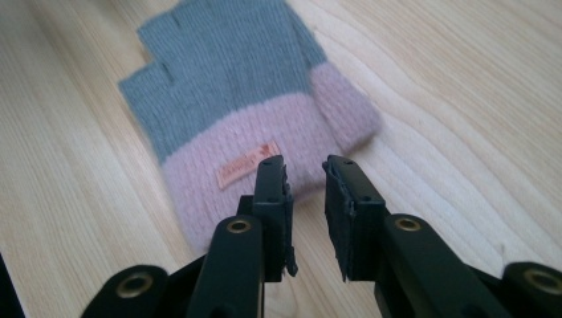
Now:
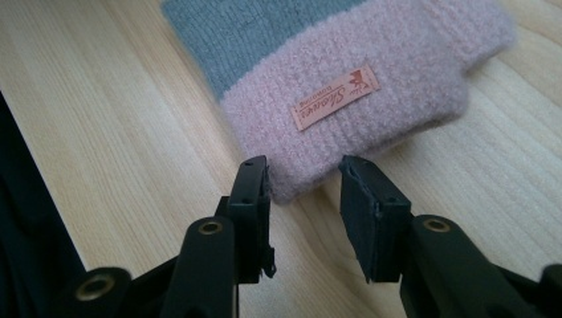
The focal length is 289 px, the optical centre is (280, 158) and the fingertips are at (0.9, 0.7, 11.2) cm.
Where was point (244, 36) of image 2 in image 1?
[188, 114]
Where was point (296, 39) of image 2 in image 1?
[223, 119]
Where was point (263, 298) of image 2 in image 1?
out of view
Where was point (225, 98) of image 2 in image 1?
[167, 162]
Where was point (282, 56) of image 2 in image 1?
[212, 132]
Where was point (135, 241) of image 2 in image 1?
[81, 289]
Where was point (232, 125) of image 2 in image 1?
[169, 184]
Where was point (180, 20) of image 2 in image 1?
[135, 96]
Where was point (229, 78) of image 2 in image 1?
[173, 146]
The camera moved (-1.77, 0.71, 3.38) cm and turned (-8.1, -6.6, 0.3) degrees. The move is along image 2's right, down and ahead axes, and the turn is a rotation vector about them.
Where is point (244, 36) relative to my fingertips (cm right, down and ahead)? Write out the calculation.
In image 1: (188, 114)
Lens distortion: small
With the camera's turn undone = (188, 114) rotated by (8.1, 6.6, -0.3) degrees = (221, 73)
Shift in y = 73 - 36 = 37 px
Pixels from centre = 73 - 158 = -85 px
Depth = (focal length * move down - pixels from centre * move ahead) / shift = (289 * 0.71 - (-85) * 3.38) / 37 = (205.19 - (-287.3)) / 37 = 492.49 / 37 = 13.3 cm
Right of the camera = (x - centre x) * depth / focal length = (244 - 280) * 13.3 / 289 = -1.7 cm
Down from the camera = (y - centre y) * depth / focal length = (36 - 158) * 13.3 / 289 = -5.6 cm
Offset = (right, down, depth) - fingertips = (-1.7, -5.6, 13.3) - (0.9, 0.7, 11.2) = (-2.6, -6.3, 2.1) cm
Would the fingertips close on that exact spot? no
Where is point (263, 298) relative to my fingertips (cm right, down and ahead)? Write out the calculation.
In image 1: out of view, so can't triangulate
Estimated depth ~ 12.5 cm
Right of the camera = (x - centre x) * depth / focal length = (263 - 280) * 12.5 / 289 = -0.7 cm
Down from the camera = (y - centre y) * depth / focal length = (298 - 158) * 12.5 / 289 = 6.1 cm
Offset = (right, down, depth) - fingertips = (-0.7, 6.1, 12.5) - (0.9, 0.7, 11.2) = (-1.6, 5.4, 1.3) cm
Would the fingertips close on that exact spot? no
